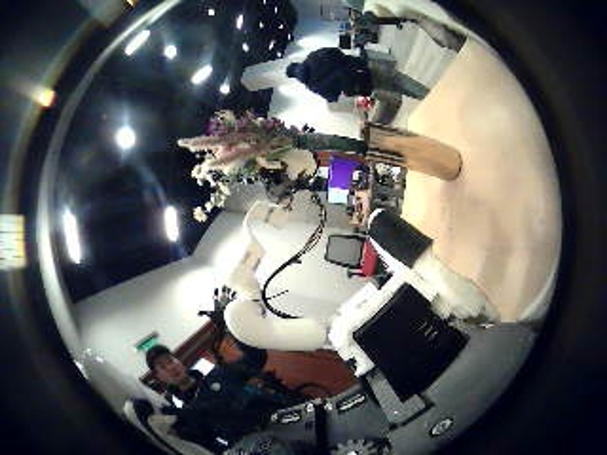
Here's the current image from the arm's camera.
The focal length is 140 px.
From the viewpoint of this shot, is point column 283, row 173 under 0.6 m away? Answer in JSON.
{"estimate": true}
Compute the depth of point column 365, row 266 in camera coordinates. Report lengths in m. Answer in JSON.
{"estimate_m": 1.68}
Which sits closer to the camera, point column 327, row 139 or point column 228, row 226, in this frame? Answer in JSON.
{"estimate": "point column 327, row 139"}
I want to know how far point column 353, row 254 is from the camera. Report lengths in m. Answer in JSON.
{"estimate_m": 1.87}
